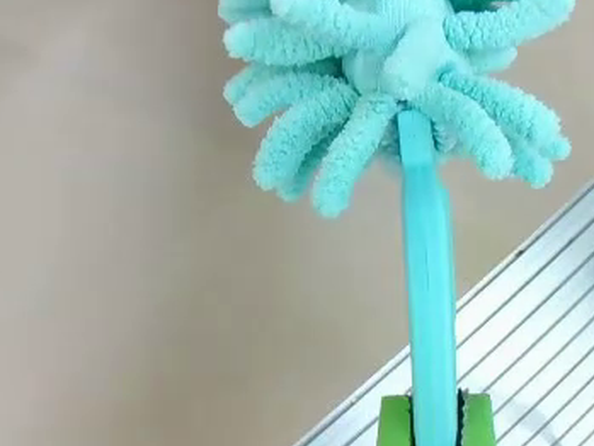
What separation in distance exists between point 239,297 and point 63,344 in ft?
0.39

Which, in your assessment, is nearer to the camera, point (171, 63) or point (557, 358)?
point (171, 63)

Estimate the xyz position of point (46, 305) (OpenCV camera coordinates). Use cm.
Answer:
(-15.9, 5.0, 36.8)

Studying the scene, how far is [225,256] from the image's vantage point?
1.271 ft

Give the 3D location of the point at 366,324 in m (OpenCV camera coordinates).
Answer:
(0.047, 0.068, 0.410)

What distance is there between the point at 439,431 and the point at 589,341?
58.2cm

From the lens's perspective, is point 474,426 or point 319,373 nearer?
point 474,426

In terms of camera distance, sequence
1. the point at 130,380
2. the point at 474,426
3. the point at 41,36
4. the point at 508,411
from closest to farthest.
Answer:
1. the point at 474,426
2. the point at 41,36
3. the point at 130,380
4. the point at 508,411

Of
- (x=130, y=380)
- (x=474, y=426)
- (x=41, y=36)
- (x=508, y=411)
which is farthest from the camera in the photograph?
(x=508, y=411)

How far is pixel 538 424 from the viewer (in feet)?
2.01

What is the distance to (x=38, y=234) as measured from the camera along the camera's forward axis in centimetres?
36.3

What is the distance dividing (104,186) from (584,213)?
0.48m

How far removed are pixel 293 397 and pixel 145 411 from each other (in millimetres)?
100

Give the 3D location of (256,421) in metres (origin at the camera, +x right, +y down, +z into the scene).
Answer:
(-0.029, 0.133, 0.402)

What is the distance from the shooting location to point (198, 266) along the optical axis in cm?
38.5

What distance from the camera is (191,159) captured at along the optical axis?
37.8 cm

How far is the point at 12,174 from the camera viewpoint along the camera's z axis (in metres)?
0.36

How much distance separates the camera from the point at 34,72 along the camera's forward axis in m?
0.35

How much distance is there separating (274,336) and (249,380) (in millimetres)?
34

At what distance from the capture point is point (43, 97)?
355 mm

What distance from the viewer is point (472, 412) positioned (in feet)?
0.42

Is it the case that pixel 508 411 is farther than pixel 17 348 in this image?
Yes
